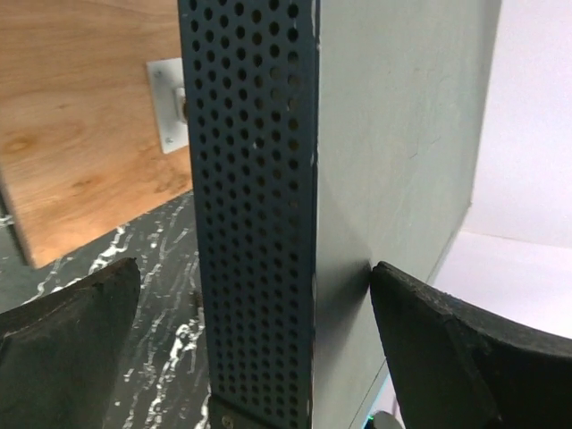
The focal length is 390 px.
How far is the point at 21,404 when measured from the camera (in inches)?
2.83

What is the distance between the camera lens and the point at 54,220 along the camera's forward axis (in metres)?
0.33

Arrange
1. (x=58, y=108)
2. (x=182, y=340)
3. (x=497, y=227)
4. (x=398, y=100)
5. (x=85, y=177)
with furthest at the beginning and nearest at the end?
1. (x=497, y=227)
2. (x=182, y=340)
3. (x=85, y=177)
4. (x=58, y=108)
5. (x=398, y=100)

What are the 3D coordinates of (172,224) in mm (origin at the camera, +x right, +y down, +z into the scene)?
(-146, 13, 487)

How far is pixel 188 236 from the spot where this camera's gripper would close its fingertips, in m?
0.39

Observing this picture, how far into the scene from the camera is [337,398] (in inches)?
5.40

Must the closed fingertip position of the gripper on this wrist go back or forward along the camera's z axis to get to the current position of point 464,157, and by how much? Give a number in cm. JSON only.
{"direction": "forward", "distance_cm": 18.7}

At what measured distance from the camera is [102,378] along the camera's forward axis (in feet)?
0.36

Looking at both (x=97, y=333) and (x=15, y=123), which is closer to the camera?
(x=97, y=333)

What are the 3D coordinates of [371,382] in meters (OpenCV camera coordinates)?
(0.038, 0.076, 0.176)

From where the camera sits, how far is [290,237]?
0.10 metres

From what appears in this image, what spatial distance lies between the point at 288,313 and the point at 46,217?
302 mm

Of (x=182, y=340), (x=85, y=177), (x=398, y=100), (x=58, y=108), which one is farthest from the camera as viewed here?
(x=182, y=340)

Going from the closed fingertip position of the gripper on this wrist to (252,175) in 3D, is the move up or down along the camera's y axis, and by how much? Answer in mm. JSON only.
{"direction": "up", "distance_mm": 29}

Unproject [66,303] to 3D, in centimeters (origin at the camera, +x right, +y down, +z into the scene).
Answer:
(-5.5, 2.2, 9.3)

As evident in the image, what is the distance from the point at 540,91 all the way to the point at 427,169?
1.874 feet

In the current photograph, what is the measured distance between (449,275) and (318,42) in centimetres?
104.6

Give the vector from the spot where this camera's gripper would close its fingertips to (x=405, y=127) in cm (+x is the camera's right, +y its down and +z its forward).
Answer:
(6.1, -5.4, 1.1)

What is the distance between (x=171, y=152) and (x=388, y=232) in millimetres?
346

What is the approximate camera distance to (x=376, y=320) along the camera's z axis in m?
0.15

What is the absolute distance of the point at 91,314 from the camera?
0.10 metres

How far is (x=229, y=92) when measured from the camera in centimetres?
9.5

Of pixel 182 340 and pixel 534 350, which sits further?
pixel 182 340

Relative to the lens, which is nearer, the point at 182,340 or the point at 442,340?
the point at 442,340

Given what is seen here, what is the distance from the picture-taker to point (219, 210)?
0.11 meters

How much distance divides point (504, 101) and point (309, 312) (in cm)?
71.9
